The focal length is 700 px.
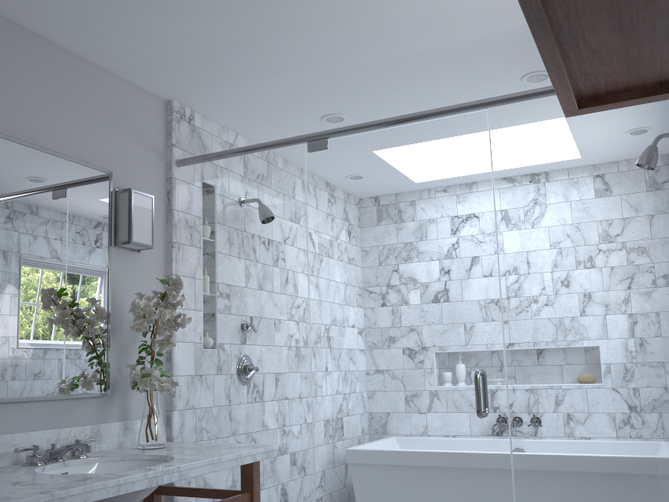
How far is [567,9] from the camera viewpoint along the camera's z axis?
3.69ft

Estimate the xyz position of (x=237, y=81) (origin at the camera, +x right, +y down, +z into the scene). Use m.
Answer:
(-0.46, -0.80, 3.32)

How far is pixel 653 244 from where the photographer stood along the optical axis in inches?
275

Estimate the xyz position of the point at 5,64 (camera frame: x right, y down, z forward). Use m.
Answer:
(-1.25, -0.71, 2.62)

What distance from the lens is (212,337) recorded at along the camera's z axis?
633 centimetres

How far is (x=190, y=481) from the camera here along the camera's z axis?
560 centimetres

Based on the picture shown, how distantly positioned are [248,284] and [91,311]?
3.88 m

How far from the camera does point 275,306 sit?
22.0 feet

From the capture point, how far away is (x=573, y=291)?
685 centimetres

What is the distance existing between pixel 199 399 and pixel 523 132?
15.0 ft

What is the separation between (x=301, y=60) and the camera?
10.3 ft

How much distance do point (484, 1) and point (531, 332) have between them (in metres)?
4.54

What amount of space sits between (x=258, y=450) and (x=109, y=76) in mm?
1782

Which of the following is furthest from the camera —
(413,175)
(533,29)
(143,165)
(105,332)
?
(413,175)

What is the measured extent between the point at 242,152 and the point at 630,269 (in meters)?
4.90

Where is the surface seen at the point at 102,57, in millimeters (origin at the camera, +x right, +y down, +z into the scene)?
(-1003, -838, 3009)

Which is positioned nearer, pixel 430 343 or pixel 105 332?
pixel 105 332

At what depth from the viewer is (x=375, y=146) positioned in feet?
24.6

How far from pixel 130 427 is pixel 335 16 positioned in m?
1.92

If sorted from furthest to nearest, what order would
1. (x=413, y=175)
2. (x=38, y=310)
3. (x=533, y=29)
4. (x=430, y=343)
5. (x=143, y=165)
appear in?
(x=413, y=175)
(x=430, y=343)
(x=143, y=165)
(x=38, y=310)
(x=533, y=29)

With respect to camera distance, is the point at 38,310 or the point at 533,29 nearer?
the point at 533,29

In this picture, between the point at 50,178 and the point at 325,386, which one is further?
the point at 325,386

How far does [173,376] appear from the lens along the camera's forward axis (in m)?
3.28
